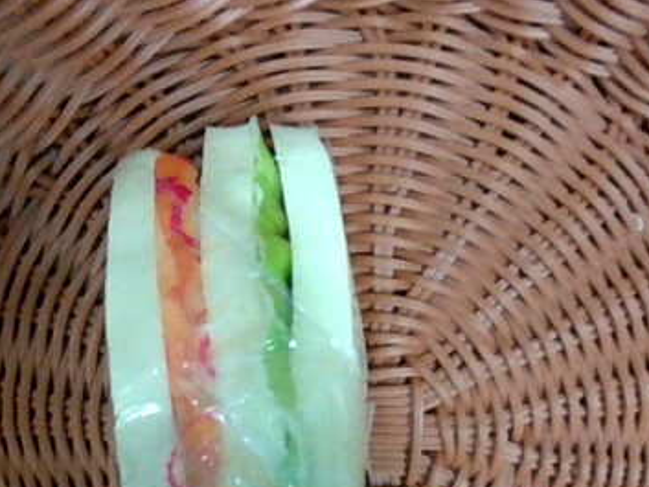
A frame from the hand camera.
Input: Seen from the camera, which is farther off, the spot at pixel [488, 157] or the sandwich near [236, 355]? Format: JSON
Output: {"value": "spot at pixel [488, 157]"}
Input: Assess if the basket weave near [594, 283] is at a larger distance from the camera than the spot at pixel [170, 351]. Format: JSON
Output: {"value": true}
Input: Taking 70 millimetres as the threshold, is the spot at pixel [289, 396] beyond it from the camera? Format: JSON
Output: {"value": true}
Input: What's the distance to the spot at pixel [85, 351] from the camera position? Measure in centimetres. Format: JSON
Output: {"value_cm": 19.3}
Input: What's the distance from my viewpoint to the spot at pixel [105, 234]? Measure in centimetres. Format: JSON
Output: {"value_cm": 18.8}
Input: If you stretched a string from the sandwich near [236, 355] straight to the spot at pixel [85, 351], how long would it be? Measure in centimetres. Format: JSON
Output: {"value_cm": 8.0}
